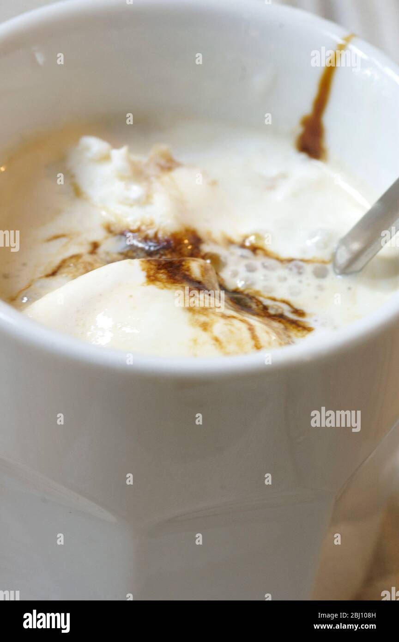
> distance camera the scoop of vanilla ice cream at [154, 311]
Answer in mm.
It's roughly 233 millimetres from the lens.
